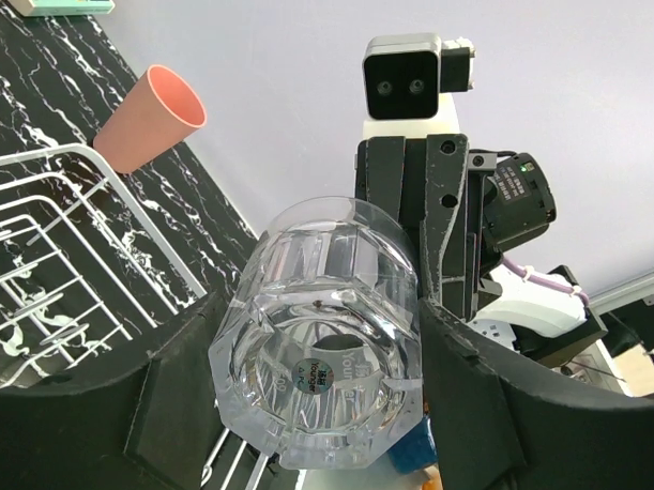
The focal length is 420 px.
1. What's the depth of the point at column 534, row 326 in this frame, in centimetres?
It's about 46.7 cm away.
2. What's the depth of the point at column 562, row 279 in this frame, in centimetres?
It's about 48.3 cm away.
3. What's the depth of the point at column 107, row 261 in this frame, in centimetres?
It's about 45.9 cm away.
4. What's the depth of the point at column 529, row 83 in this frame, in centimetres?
It's about 66.5 cm away.
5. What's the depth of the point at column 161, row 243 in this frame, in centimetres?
It's about 37.8 cm away.
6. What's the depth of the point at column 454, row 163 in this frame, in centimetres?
It's about 21.2 cm away.
